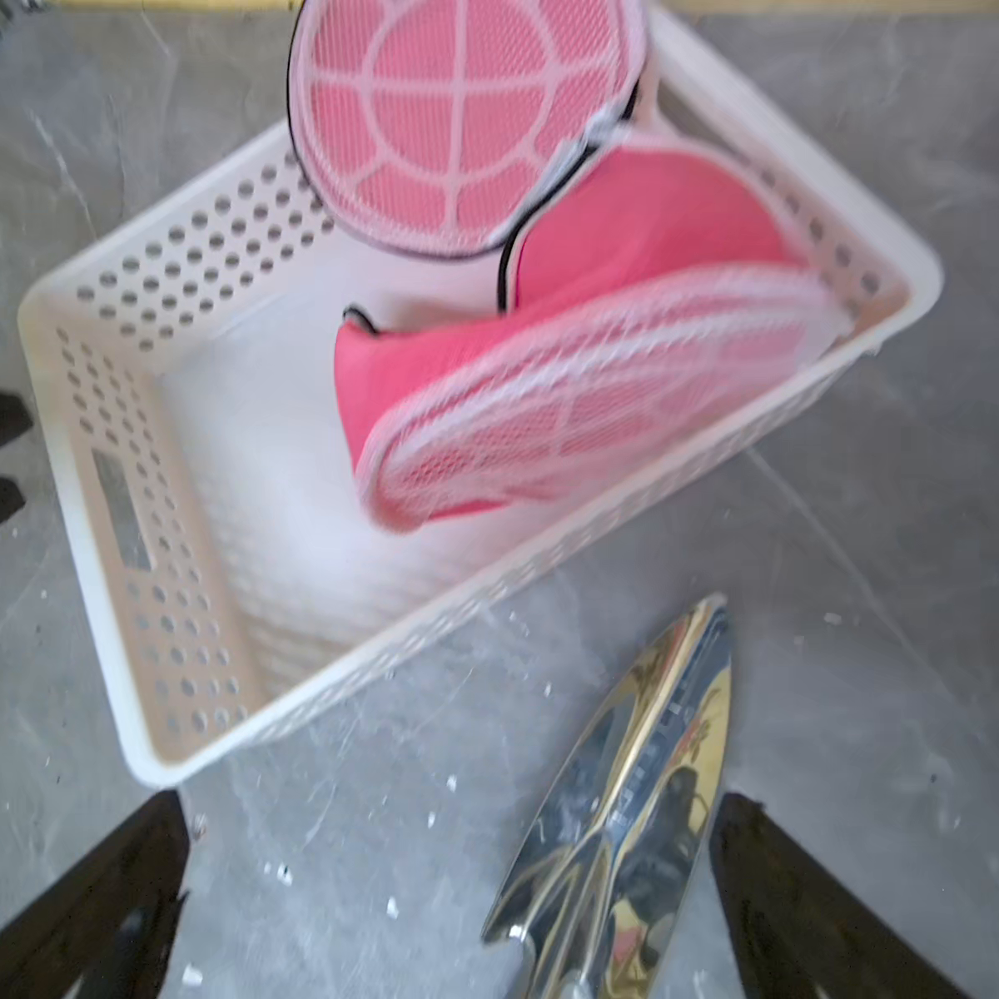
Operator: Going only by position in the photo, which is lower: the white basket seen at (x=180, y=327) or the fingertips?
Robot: the fingertips
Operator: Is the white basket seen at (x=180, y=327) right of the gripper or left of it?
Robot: left
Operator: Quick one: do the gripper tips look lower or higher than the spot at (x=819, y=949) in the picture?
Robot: higher
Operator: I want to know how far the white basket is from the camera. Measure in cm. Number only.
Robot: 35.4
